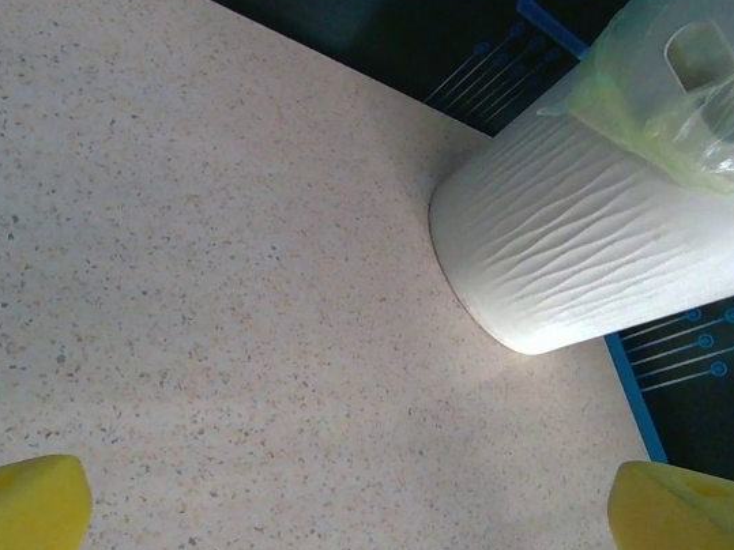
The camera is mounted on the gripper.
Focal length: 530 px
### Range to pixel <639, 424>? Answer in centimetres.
Roughly 66.9 cm

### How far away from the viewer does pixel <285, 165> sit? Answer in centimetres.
Roughly 44.8 cm

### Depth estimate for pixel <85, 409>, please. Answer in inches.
Roughly 10.3 in

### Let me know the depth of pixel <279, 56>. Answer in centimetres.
Roughly 51.2 cm

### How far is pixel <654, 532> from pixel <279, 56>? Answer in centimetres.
Roughly 51.3 cm

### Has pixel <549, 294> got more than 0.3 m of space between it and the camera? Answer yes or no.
Yes

